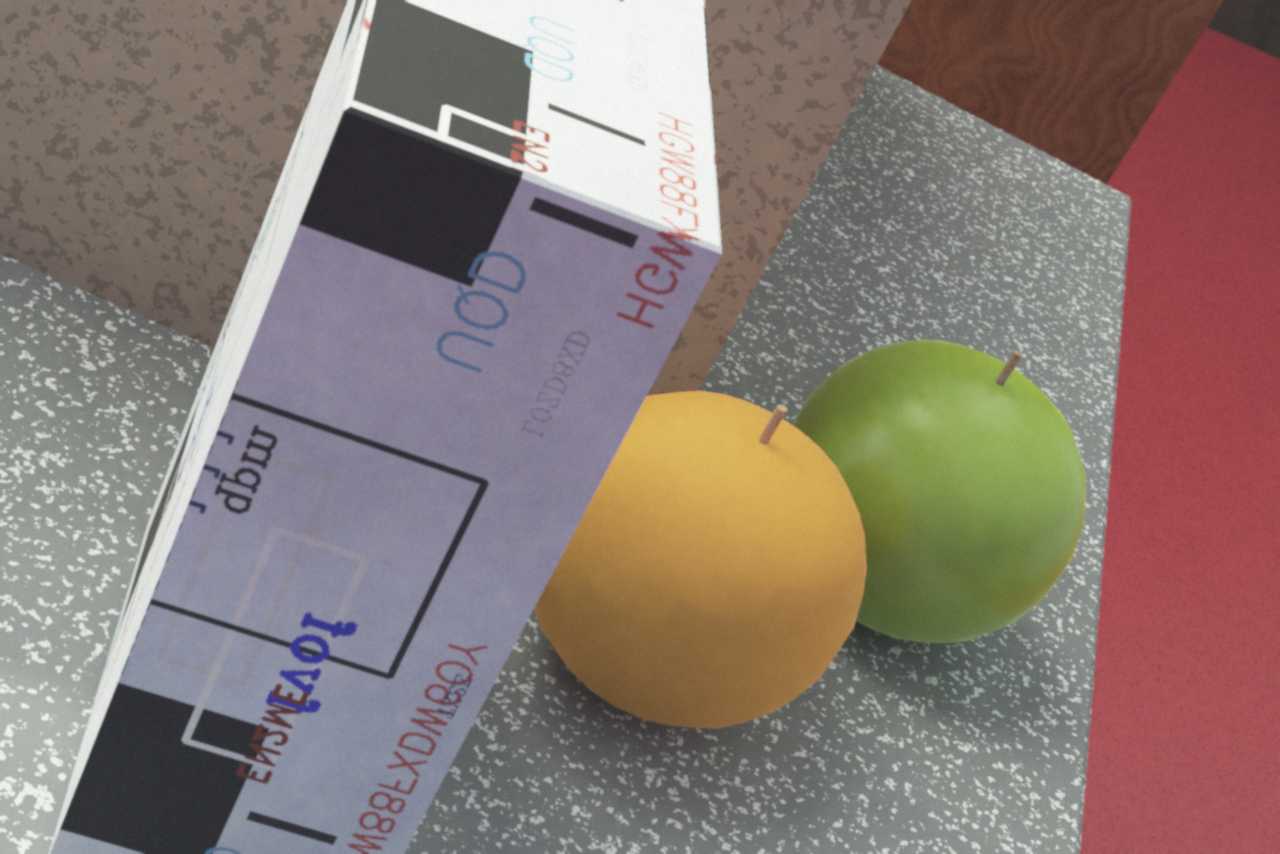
Find the real distance, not the image one, between point (1084, 185) and point (698, 494).
a) 0.481m b) 0.763m
a
Is point (309, 791) more than 0.77m from where the picture was taken?
a) Yes b) No
b
Along the viewing direction, how far away is point (343, 753)?
a) 0.774m b) 0.200m c) 0.393m d) 0.102m
c
How far does the camera sit from point (1084, 185)?
a) 0.452m b) 0.908m
b
For this image, determine the depth of point (624, 409).
a) 2.141m b) 0.349m c) 1.170m d) 0.639m
b
Taking depth into account, what's the distance between point (309, 791) and point (624, 409)?
a) 0.176m b) 0.105m
b
In this picture, how far from the camera is point (640, 553)?
a) 0.474m b) 0.277m
a
